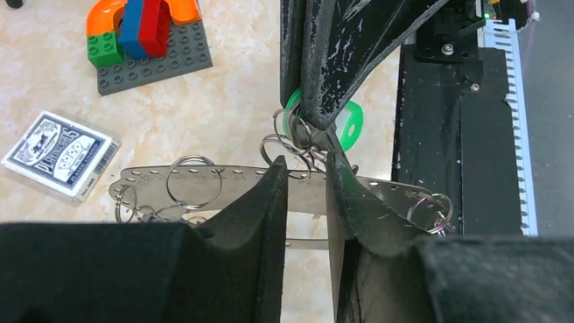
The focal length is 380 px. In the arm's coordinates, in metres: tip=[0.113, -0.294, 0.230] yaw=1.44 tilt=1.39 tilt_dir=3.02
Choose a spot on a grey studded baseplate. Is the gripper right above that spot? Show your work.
Grey studded baseplate: at (136, 73)
Spot straight below the gripper: (308, 162)
Offset right in the image: about -0.205 m
Offset up in the image: about 0.191 m
Image right, in the arm's axes = (cos(yaw), sin(yaw)) = (cos(1.44), sin(1.44)) = (0.130, 0.991)
Image up, in the arm's axes = (-sin(yaw), cos(yaw)) = (-0.991, 0.130)
Move = offset right * image right + offset up * image up = -0.205 * (0.130, 0.991) + 0.191 * (-0.991, 0.130) = (-0.216, -0.178) m
New position = tip + move = (0.113, -0.294) + (-0.216, -0.178) = (-0.103, -0.472) m
Length of the move = sqrt((-0.216)^2 + (-0.178)^2) = 0.280 m
Lined up (within 0.02 m)? 0.280 >= 0.02, so no
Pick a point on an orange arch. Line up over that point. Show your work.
Orange arch: at (105, 14)
Spot straight below the gripper: (308, 162)
Offset right in the image: about -0.248 m
Offset up in the image: about 0.259 m
Image right, in the arm's axes = (cos(yaw), sin(yaw)) = (cos(1.44), sin(1.44)) = (0.130, 0.991)
Image up, in the arm's axes = (-sin(yaw), cos(yaw)) = (-0.991, 0.130)
Move = offset right * image right + offset up * image up = -0.248 * (0.130, 0.991) + 0.259 * (-0.991, 0.130) = (-0.289, -0.212) m
New position = tip + move = (0.113, -0.294) + (-0.289, -0.212) = (-0.176, -0.506) m
Length of the move = sqrt((-0.289)^2 + (-0.212)^2) = 0.358 m
Lined up already (within 0.02 m)? 0.358 >= 0.02, so no
